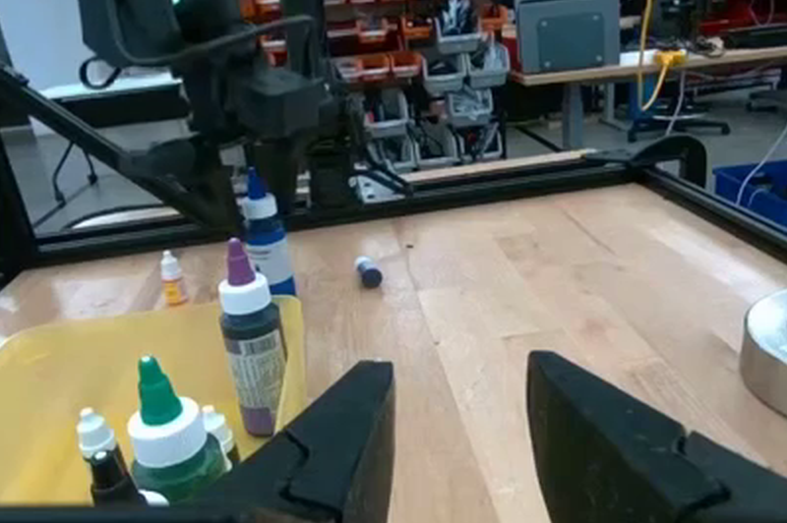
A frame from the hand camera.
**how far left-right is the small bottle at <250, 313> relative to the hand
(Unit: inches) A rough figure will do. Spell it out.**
left: four inches

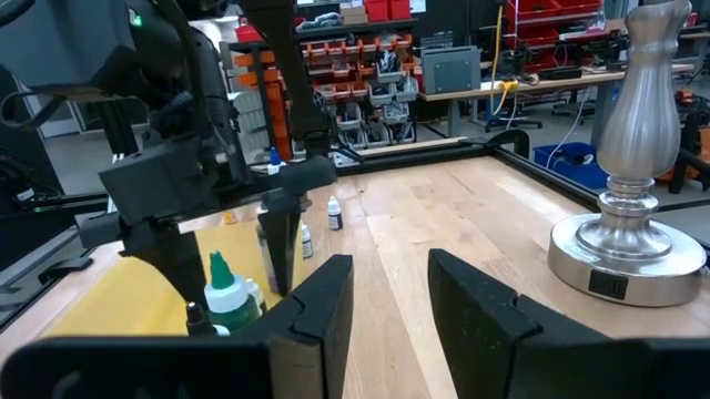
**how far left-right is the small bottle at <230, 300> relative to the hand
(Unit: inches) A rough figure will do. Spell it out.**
left: four inches

